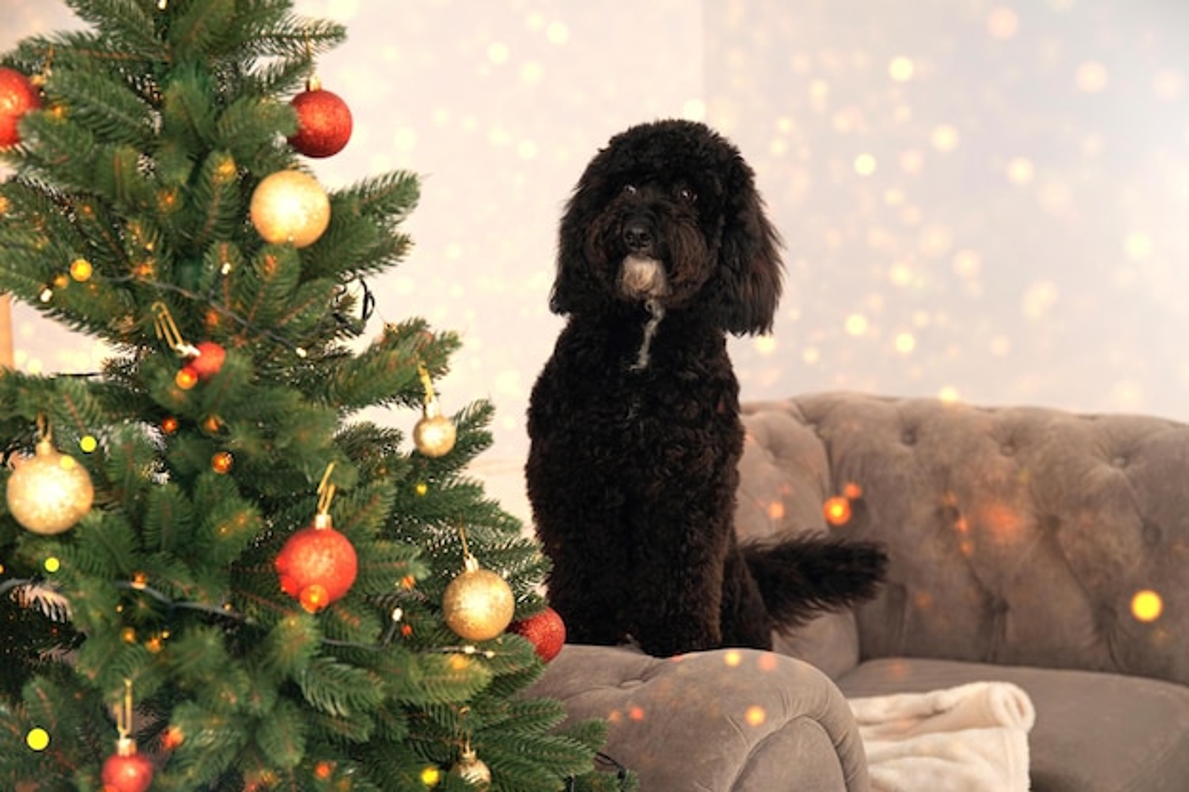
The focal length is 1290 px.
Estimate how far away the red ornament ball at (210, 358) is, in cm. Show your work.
Edges: (207, 341), (207, 379)
Actual size ≈ 3.3 cm
Apparent size = 379 − 341 = 38 px
Depth = focal length × actual size ÷ apparent size = 1290 × 3.3 ÷ 38 = 112.0 cm
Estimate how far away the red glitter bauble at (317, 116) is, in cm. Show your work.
Edges: (317, 84), (317, 159)
Actual size ≈ 7.5 cm
Apparent size = 159 − 84 = 75 px
Depth = focal length × actual size ÷ apparent size = 1290 × 7.5 ÷ 75 = 129.0 cm
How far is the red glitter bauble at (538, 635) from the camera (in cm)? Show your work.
Edges: (519, 620), (555, 658)
Actual size ≈ 5.7 cm
Apparent size = √((555 − 519)² + (658 − 620)²) = 52 px
Depth = focal length × actual size ÷ apparent size = 1290 × 5.7 ÷ 52 = 141.4 cm
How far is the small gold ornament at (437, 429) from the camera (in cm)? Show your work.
Edges: (434, 400), (434, 458)
Actual size ≈ 5.8 cm
Apparent size = 458 − 400 = 58 px
Depth = focal length × actual size ÷ apparent size = 1290 × 5.8 ÷ 58 = 129.0 cm
